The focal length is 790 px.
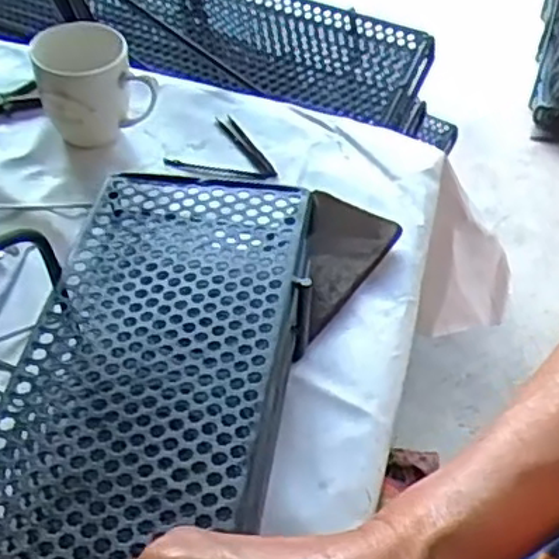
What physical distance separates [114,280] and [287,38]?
524mm

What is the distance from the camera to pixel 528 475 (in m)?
0.276

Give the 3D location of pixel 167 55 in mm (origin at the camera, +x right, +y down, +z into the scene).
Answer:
(-129, -258, 927)

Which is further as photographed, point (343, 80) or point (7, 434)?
point (343, 80)

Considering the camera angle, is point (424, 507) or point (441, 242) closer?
point (424, 507)

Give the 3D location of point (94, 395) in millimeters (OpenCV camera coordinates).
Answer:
(-101, 63, 430)

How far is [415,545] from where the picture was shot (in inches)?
10.13

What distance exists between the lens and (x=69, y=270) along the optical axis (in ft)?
1.656

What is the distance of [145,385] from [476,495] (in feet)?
0.718

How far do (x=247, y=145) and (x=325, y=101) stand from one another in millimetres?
155

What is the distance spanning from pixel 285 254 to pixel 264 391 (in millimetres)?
108

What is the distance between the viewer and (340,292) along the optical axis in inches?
23.20

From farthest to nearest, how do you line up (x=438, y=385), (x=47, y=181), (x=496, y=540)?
(x=438, y=385)
(x=47, y=181)
(x=496, y=540)

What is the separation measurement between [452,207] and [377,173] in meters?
0.109

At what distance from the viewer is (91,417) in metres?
0.420

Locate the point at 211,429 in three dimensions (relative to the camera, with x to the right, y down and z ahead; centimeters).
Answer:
(-3.6, 7.8, 41.3)

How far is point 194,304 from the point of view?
0.476 m

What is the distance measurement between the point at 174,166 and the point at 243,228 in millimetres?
218

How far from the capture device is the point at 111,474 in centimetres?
39.6

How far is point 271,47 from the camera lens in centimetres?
93.1

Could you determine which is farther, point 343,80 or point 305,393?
point 343,80

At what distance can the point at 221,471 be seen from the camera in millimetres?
395

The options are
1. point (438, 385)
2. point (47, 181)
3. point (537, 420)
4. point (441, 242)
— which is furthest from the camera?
point (438, 385)
